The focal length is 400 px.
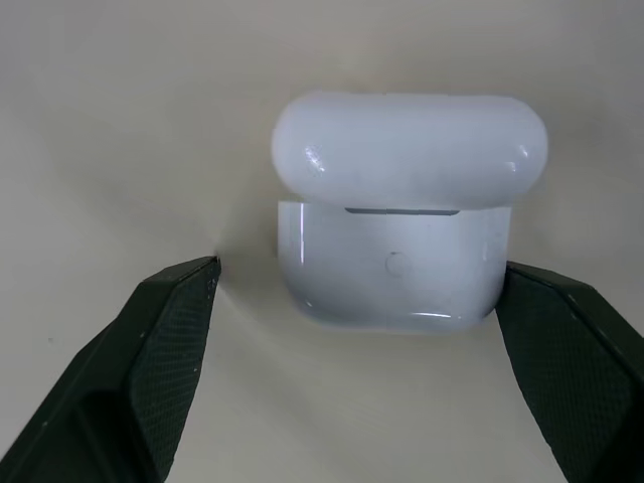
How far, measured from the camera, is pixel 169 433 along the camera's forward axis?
0.069 meters

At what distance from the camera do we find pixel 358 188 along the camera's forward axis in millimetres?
71

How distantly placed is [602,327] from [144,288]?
3.09 inches

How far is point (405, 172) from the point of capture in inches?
2.69

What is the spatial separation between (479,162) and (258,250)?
58mm

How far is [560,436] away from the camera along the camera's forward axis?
6.8 cm

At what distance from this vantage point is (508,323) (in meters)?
0.086

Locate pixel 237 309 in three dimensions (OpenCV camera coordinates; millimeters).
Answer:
(-21, 17, 103)

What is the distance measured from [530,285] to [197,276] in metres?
0.069

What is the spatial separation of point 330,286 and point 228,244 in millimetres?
33

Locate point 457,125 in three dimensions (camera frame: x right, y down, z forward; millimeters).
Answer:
(23, -20, 66)

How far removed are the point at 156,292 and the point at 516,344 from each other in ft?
0.240

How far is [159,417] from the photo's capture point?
6.5 centimetres

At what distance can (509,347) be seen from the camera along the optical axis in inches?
3.37

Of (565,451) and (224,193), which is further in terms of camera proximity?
(224,193)

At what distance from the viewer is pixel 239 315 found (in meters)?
0.103

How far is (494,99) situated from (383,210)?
1.13 inches

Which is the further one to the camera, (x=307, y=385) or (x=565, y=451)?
(x=307, y=385)

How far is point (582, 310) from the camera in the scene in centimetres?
6.6

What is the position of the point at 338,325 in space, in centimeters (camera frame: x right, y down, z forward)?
(0.4, 1.8, 8.8)
